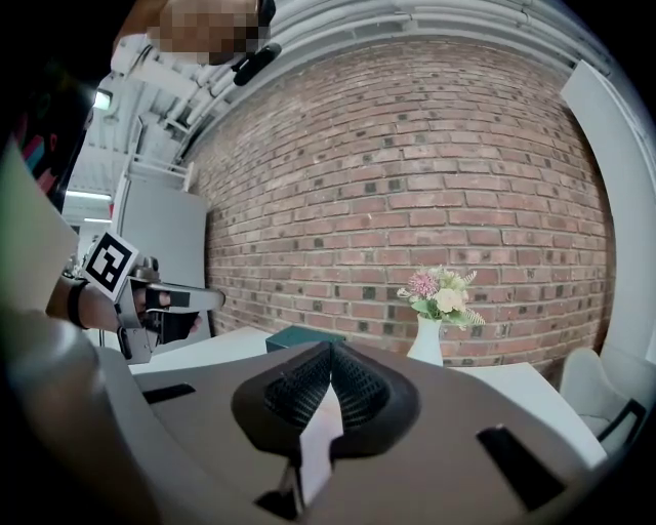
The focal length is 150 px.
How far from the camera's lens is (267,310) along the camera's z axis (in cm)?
69.7

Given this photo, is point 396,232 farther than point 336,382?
Yes

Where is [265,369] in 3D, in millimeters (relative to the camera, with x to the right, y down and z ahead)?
(-33, 54, 65)

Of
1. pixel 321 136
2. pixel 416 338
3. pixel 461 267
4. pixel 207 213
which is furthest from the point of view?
pixel 207 213

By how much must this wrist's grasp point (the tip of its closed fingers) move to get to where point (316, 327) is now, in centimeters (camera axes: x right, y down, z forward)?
(-5.2, 20.4, 48.2)

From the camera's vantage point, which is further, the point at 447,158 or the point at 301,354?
the point at 447,158

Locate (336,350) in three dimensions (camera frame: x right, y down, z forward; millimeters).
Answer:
(4, 59, 96)

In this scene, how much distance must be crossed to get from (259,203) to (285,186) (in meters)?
0.174

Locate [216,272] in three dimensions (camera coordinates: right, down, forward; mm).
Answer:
(-765, 59, 897)

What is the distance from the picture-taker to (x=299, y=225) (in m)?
0.615

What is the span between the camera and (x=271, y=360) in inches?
3.01

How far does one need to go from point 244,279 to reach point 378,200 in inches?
29.43

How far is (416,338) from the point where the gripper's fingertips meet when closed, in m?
0.348

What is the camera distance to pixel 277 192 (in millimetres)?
669

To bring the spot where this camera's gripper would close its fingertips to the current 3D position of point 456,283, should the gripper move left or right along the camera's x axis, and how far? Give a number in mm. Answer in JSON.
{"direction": "right", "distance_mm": 266}

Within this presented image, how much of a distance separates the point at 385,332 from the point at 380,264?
0.771ft

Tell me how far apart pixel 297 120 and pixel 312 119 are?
0.097 meters

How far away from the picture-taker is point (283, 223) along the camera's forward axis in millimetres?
651

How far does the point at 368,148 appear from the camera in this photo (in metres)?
0.498

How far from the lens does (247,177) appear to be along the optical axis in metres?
0.769

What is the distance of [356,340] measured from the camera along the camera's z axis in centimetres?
52.2

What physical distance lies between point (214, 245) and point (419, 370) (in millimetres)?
1203

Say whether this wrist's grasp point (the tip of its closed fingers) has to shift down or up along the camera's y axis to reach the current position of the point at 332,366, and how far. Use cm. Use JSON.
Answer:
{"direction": "down", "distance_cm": 2.1}

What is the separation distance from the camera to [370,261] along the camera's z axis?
50.5 cm

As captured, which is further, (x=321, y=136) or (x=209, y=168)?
(x=209, y=168)

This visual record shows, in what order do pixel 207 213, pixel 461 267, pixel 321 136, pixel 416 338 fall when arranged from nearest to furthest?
1. pixel 416 338
2. pixel 461 267
3. pixel 321 136
4. pixel 207 213

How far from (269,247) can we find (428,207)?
2.167ft
